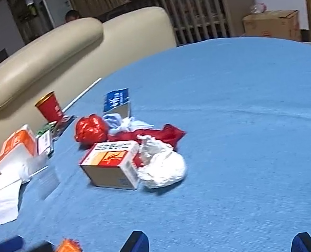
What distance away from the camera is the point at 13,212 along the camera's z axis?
1.302ft

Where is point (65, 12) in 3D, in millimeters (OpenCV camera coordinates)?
(-1809, -2181, 4071)

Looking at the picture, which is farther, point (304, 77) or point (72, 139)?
point (72, 139)

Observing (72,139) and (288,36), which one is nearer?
(72,139)

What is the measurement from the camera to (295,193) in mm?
208

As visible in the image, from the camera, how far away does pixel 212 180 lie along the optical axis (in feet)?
0.885

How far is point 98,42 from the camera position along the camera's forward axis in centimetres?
87.4

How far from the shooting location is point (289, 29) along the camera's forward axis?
1841 millimetres

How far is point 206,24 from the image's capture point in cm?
212.9

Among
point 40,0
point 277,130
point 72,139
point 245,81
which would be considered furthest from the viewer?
point 40,0

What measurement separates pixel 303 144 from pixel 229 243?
156mm

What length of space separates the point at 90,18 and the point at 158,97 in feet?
1.830

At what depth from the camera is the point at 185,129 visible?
0.382 metres

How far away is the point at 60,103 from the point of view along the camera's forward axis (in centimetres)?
79.9

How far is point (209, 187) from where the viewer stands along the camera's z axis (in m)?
0.264

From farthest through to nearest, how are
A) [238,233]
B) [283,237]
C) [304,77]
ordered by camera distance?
[304,77]
[238,233]
[283,237]

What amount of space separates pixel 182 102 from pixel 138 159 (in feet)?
0.603

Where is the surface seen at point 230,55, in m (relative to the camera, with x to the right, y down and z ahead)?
(0.186, -0.191, 0.601)

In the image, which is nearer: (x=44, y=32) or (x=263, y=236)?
(x=263, y=236)

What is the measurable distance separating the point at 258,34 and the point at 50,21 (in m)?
3.728

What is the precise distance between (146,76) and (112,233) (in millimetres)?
492

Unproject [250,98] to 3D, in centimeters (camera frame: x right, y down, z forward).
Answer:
(15.8, -5.1, 38.8)

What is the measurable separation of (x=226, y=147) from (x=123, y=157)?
0.440 ft
